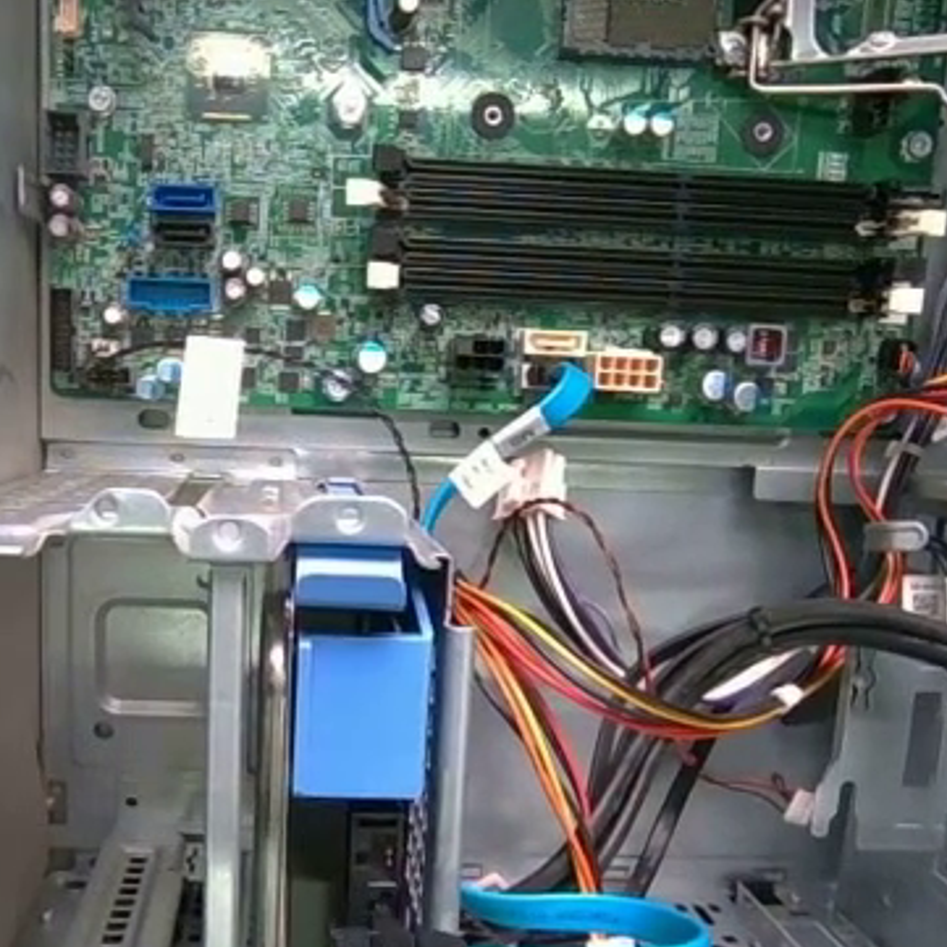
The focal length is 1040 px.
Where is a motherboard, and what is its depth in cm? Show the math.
Position in the image: (439, 169)
Edge pixels: (39, 157), (931, 186)
Size in pixels = sqrt((931 - 39)^2 + (186 - 157)^2) = 892 px
Actual size ≈ 24.2 cm
Distance from the camera = focal length * actual size / size in pixels = 1040 * 24.2 / 892 = 28.2 cm
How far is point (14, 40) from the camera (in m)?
0.253
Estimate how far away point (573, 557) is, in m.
0.310
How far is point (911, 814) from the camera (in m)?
0.274
